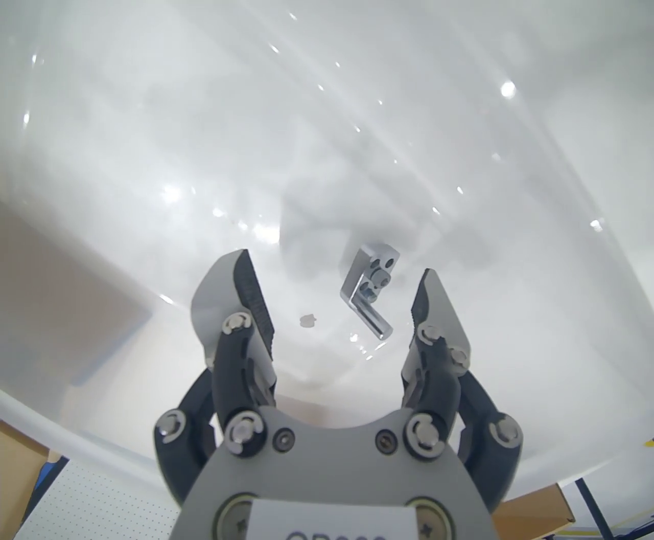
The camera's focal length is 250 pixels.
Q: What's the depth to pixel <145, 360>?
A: Roughly 8.1 inches.
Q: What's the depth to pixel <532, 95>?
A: Roughly 4.0 inches.
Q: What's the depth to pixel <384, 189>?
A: Roughly 5.0 inches.
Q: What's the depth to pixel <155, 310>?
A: Roughly 6.8 inches.
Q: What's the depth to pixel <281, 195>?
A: Roughly 5.2 inches.
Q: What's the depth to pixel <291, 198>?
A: Roughly 5.2 inches.
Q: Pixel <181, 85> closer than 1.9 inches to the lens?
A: No.
